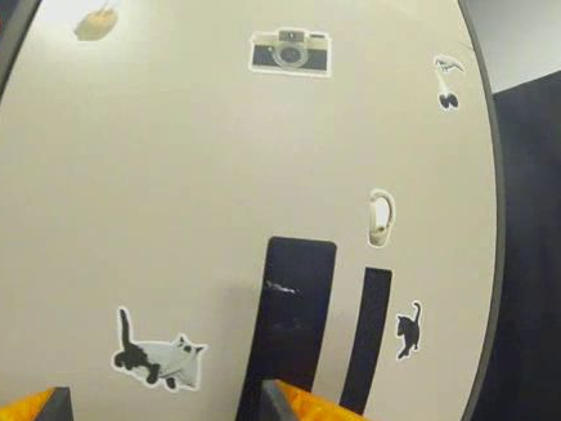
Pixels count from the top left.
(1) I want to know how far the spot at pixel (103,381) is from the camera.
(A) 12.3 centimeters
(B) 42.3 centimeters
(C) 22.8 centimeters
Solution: (C)
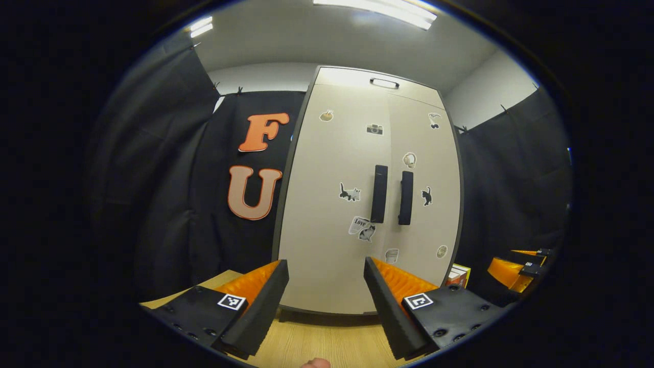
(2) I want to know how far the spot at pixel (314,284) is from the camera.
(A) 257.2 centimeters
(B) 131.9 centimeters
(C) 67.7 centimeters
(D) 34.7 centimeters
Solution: (D)
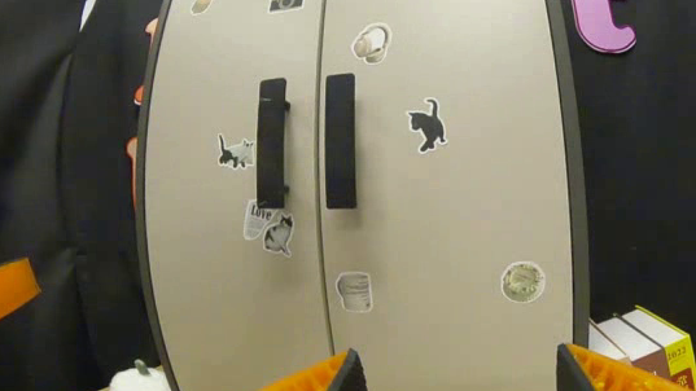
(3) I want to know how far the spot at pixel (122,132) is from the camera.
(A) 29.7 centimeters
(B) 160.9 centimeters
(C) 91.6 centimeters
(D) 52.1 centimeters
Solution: (C)
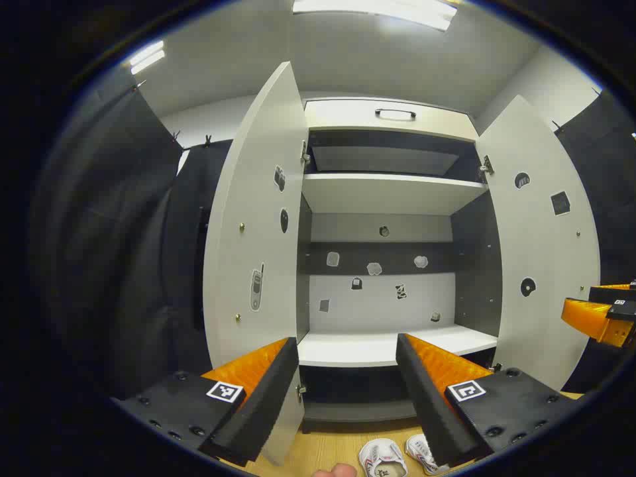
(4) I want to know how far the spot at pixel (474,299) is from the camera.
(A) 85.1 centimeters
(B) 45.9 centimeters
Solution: (B)
